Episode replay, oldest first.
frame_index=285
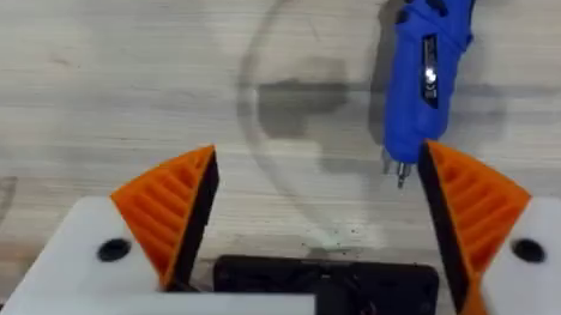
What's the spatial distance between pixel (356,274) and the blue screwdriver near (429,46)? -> roughly 8.1 in
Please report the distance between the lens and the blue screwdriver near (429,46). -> roughly 11.2 in
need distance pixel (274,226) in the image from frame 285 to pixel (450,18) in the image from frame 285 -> roughly 8.8 in
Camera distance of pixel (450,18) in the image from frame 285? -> roughly 11.0 in
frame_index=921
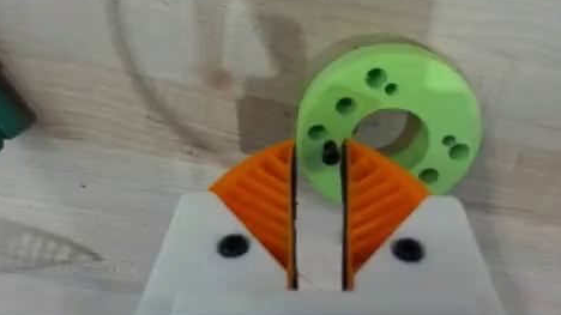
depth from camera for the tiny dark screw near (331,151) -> roughly 8.5 in
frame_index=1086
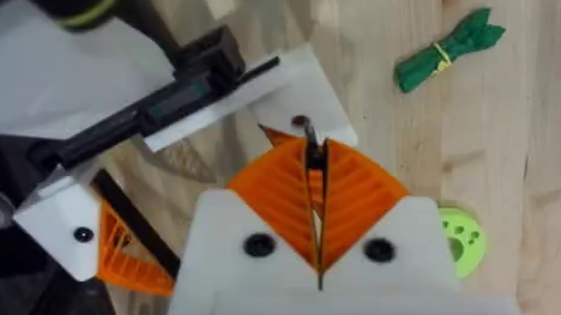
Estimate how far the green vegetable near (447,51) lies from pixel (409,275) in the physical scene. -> roughly 11.4 in
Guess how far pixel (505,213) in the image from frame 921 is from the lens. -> roughly 9.9 in
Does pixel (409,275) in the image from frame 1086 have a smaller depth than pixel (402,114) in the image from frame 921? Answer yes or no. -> yes
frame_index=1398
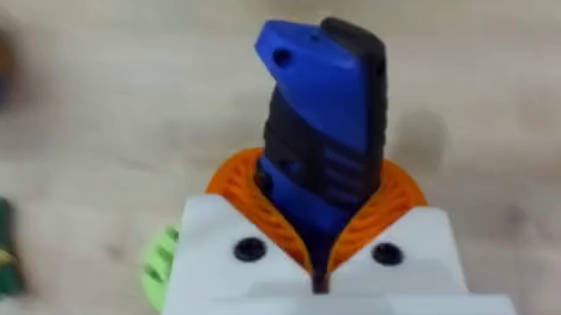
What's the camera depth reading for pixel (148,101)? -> roughly 18.4 in
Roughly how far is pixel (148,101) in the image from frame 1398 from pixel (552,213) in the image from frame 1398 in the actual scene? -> roughly 15.9 in
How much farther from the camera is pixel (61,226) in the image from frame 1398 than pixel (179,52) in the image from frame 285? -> 4.8 in
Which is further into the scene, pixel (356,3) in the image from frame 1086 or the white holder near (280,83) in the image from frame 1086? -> pixel (356,3) in the image from frame 1086
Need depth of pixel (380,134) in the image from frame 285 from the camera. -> roughly 13.9 in
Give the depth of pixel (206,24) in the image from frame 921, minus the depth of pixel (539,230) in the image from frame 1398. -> -6.5 in
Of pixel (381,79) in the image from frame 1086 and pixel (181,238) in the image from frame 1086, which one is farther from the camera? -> pixel (181,238) in the image from frame 1086
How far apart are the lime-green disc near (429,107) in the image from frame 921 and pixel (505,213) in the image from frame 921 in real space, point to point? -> roughly 3.9 in
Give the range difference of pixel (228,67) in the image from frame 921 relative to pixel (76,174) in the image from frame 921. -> roughly -1.5 in
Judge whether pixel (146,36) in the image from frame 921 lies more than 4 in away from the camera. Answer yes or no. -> yes
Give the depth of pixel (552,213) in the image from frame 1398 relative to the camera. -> roughly 14.5 in
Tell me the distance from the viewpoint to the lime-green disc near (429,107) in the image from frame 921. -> roughly 7.8 in
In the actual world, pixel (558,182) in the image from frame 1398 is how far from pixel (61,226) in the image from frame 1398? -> roughly 18.9 in
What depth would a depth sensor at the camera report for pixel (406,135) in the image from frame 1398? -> roughly 16.0 in
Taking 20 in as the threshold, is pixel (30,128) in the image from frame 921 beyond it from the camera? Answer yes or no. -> no
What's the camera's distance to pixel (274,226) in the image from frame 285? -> roughly 15.4 in
